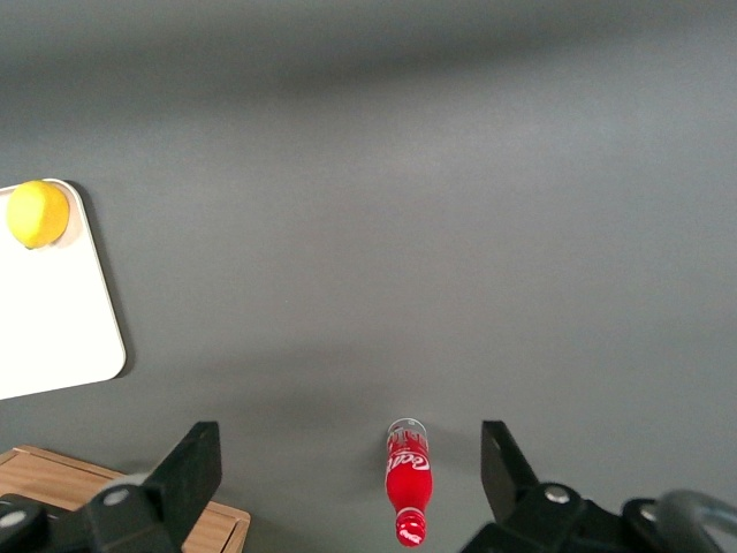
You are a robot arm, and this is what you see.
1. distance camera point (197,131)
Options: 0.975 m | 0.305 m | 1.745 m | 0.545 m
0.545 m
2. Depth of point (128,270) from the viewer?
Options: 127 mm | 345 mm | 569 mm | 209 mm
569 mm
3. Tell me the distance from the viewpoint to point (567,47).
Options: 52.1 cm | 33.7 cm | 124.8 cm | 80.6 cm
52.1 cm
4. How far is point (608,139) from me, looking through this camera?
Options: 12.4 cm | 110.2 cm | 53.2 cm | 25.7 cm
53.2 cm
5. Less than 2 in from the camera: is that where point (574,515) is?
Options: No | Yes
No
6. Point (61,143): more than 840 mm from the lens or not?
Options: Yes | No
No
